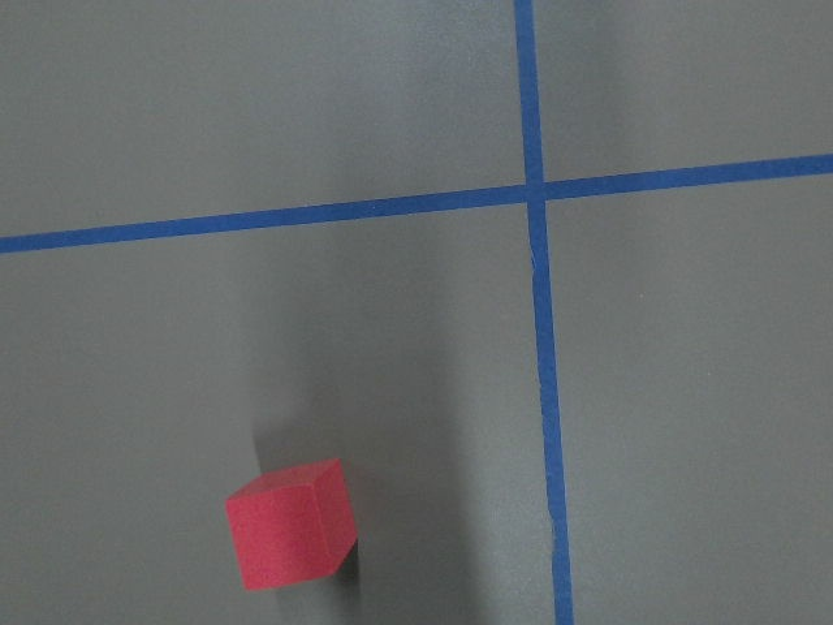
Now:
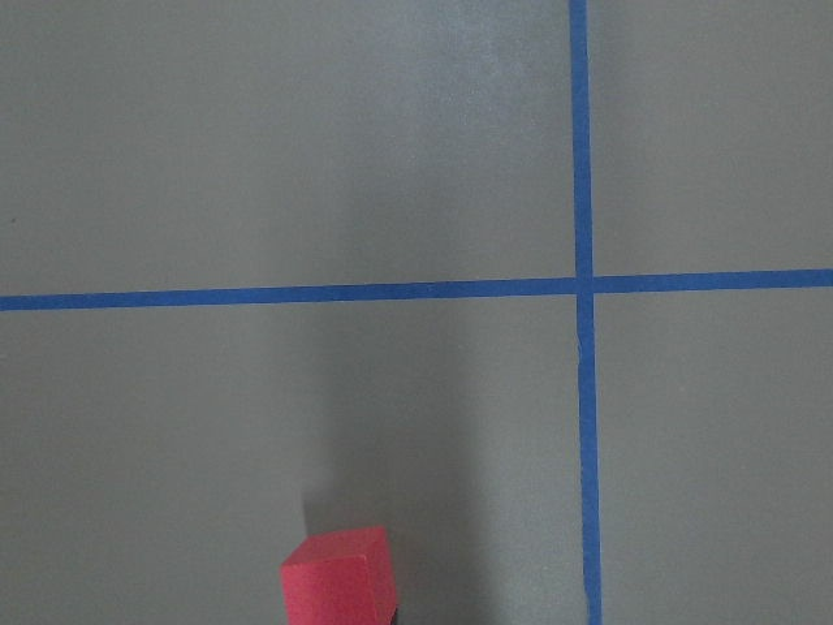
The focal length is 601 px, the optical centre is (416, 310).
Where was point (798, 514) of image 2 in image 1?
[767, 420]
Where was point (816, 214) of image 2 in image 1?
[778, 100]
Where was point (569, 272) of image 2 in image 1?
[519, 179]
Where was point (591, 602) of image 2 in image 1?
[556, 523]
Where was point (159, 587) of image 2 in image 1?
[112, 535]
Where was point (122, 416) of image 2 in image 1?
[62, 360]
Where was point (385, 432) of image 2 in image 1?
[335, 361]
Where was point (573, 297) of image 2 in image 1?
[524, 205]
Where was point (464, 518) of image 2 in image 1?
[421, 445]
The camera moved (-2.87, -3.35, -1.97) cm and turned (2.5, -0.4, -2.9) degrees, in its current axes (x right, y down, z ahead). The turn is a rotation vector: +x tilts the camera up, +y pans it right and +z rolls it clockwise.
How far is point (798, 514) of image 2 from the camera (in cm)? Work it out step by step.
In image 1: (767, 420)
Lens distortion: small
Without the rotation = (767, 420) rotated by (-2.5, 0.4, 2.9) degrees = (769, 466)
Shift in y = 466 - 514 = -48 px
Pixels from centre = 466 - 310 = 156 px
Depth = (focal length · move down - pixels from centre · move ahead) / shift = (601 · (-3.35) - 156 · (-1.97)) / (-48) = (-2013.35 - (-307.32)) / (-48) = -1706.03 / (-48) = 35.5 cm
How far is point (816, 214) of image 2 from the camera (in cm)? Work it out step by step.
In image 1: (778, 100)
Lens distortion: small
Without the rotation = (778, 100) rotated by (-2.5, 0.4, 2.9) degrees = (788, 147)
Shift in y = 147 - 214 = -67 px
Pixels from centre = 147 - 310 = -163 px
Depth = (focal length · move down - pixels from centre · move ahead) / shift = (601 · (-3.35) - (-163) · (-1.97)) / (-67) = (-2013.35 - 321.11) / (-67) = -2334.46 / (-67) = 34.8 cm
